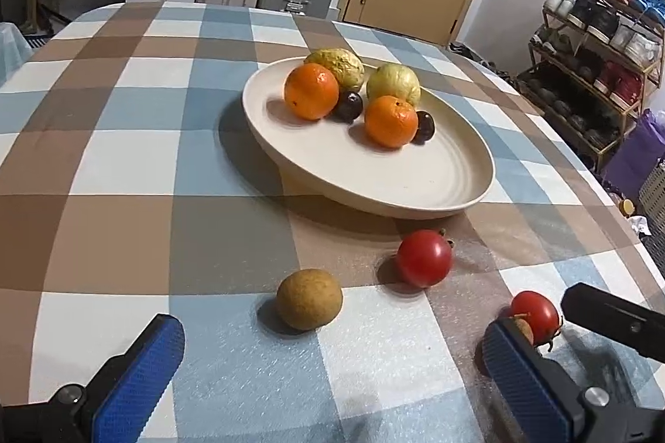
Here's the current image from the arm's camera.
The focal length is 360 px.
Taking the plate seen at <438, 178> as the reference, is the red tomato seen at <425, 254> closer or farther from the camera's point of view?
closer
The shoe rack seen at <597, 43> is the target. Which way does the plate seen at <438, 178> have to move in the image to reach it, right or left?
right
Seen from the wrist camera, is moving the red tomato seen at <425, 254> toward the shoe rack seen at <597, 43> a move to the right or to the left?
right
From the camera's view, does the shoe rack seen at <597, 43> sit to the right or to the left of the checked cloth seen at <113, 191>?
right
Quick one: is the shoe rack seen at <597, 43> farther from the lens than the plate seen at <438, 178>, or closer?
farther
